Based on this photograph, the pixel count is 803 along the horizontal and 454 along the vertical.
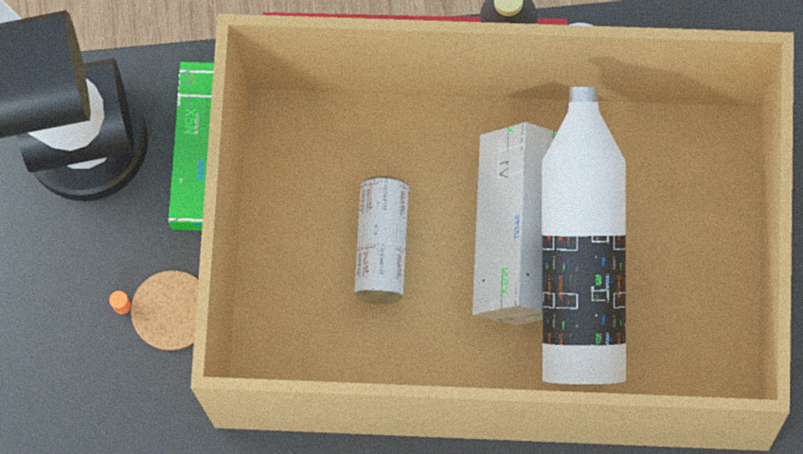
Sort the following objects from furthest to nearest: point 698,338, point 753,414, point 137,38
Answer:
point 137,38 > point 698,338 > point 753,414

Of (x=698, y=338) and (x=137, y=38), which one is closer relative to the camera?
(x=698, y=338)

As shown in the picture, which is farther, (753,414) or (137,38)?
(137,38)

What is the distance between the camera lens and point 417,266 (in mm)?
2846

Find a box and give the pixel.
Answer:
(510, 224)

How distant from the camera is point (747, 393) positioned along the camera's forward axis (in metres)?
2.793

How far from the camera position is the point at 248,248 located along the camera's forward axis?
9.381ft

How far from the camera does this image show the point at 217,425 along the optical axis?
2.795 metres

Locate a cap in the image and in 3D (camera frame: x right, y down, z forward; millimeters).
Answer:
(120,302), at (-308, 82, 2823)

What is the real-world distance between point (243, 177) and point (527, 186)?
0.332 m

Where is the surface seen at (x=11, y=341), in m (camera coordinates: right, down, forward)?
(-0.430, 0.127, 2.846)

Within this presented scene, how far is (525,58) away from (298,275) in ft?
1.156

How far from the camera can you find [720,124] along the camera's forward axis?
9.428 feet

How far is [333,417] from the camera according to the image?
271.8 cm

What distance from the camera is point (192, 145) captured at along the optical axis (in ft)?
9.386

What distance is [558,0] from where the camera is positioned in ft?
12.162

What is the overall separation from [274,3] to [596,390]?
1.122m

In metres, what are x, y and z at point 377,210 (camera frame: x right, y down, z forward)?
(-0.026, -0.018, 2.810)

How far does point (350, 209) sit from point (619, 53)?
35.9 cm
